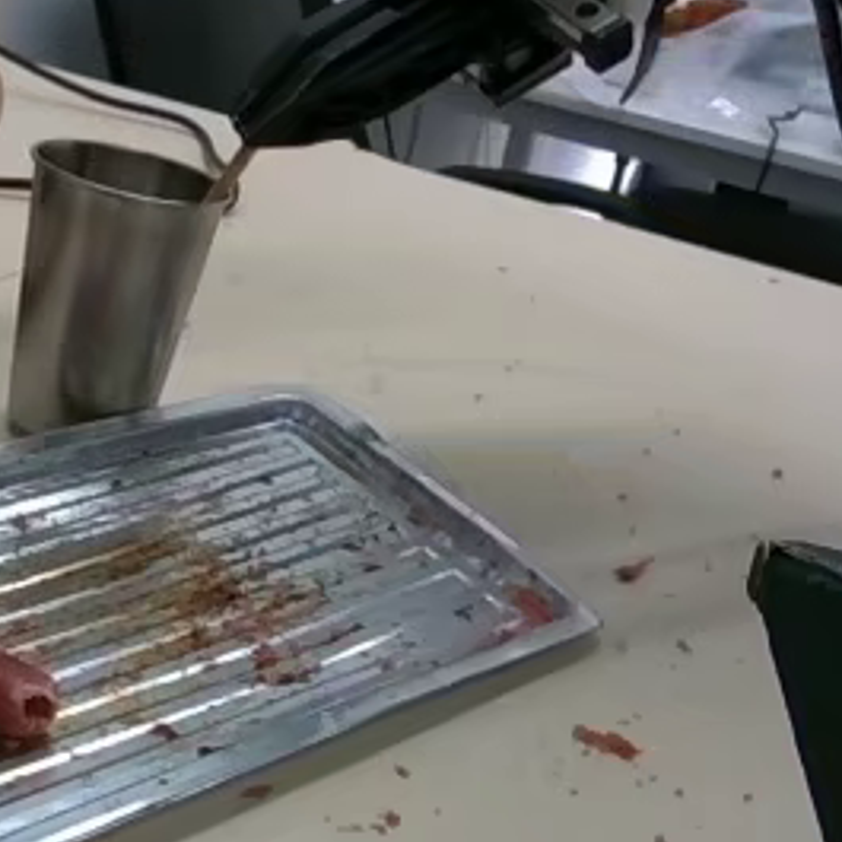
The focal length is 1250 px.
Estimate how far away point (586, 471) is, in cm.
41.7
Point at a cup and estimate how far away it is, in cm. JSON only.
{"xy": [125, 224], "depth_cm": 35.1}
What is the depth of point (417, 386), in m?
0.46
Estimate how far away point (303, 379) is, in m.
0.45
